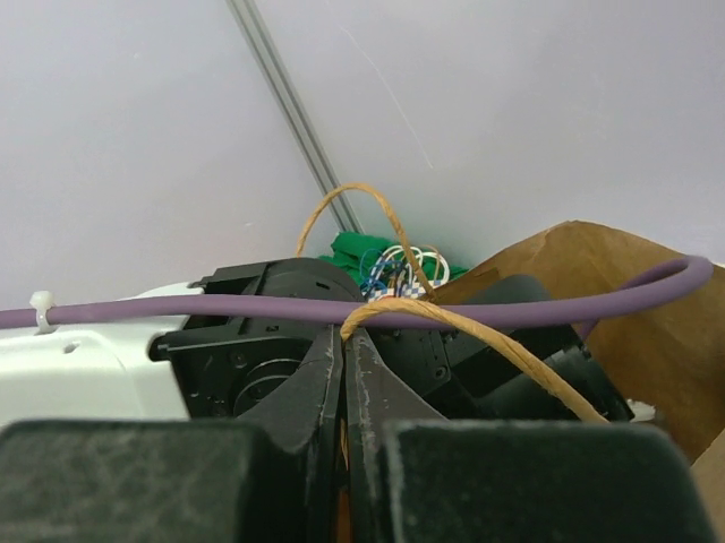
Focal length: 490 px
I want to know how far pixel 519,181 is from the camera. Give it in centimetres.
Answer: Roughly 72.6 centimetres.
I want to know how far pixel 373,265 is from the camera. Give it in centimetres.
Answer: Roughly 88.8 centimetres.
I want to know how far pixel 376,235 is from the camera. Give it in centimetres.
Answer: Roughly 97.0 centimetres.
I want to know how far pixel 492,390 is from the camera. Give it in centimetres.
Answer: Roughly 18.6 centimetres.
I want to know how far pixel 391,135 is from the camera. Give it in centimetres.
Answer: Roughly 81.5 centimetres.
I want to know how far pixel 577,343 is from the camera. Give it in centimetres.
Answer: Roughly 17.9 centimetres.
